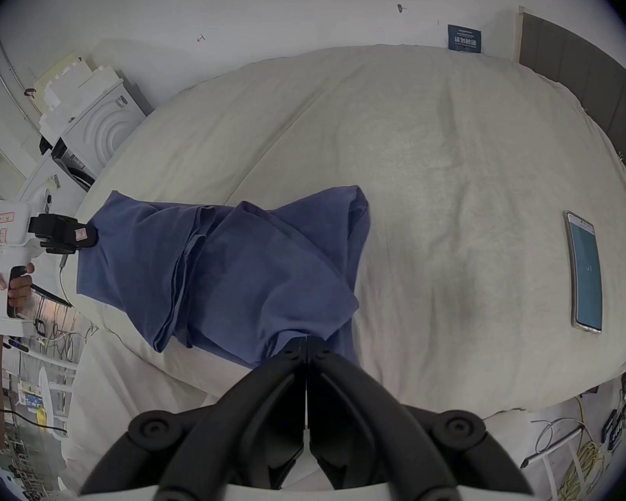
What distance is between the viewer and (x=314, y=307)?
17.8 centimetres

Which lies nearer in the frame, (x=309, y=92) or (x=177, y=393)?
(x=177, y=393)

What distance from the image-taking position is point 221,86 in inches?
25.53

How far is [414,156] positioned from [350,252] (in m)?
0.17

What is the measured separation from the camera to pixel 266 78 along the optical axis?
0.55 metres

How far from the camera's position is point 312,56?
2.000ft

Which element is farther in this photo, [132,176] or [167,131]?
[167,131]

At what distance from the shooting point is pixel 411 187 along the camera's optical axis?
24.0 cm

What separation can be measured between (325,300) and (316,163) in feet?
0.64

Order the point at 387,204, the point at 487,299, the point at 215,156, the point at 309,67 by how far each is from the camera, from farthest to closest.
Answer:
the point at 309,67
the point at 215,156
the point at 387,204
the point at 487,299

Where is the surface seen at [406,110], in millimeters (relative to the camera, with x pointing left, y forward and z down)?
(-164, 307, -241)

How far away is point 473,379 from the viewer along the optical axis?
0.14 meters

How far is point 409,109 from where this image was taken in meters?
0.31

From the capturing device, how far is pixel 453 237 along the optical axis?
0.660 feet

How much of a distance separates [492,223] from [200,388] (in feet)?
1.38

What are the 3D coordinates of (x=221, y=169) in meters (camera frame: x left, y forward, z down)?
(0.155, 0.334, -0.138)

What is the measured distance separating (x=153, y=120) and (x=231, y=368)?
1.16m

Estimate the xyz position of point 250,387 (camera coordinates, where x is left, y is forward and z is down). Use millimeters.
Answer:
(21, 63, 47)

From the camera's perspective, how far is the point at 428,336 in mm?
168

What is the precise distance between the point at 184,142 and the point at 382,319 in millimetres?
571

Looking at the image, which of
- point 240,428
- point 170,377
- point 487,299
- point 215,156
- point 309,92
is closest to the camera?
point 240,428

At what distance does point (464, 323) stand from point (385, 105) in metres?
0.36

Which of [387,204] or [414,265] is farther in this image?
[387,204]
